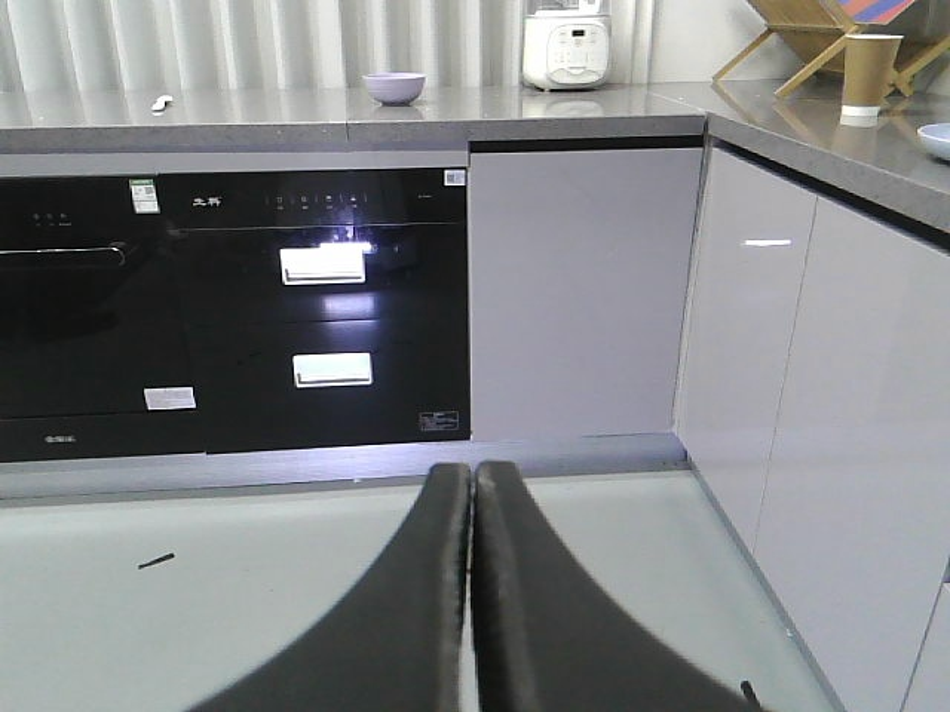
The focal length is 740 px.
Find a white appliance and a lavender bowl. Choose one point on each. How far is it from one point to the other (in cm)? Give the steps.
White appliance: pixel (564, 51), depth ≈ 173.6 cm
Lavender bowl: pixel (394, 88), depth ≈ 153.1 cm
Offset across the image ≈ 40.8 cm
Depth offset = 173.6 − 153.1 = 20.5 cm
Total distance = √(offset across the image² + depth offset²) = √(40.8² + 20.5²) = 45.7 cm
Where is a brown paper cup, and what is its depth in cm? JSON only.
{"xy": [872, 77], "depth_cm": 126.1}
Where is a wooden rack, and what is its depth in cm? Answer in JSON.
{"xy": [809, 36], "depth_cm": 168.8}
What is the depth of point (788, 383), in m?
1.145
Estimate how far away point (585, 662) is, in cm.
6.6
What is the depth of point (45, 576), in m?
1.446
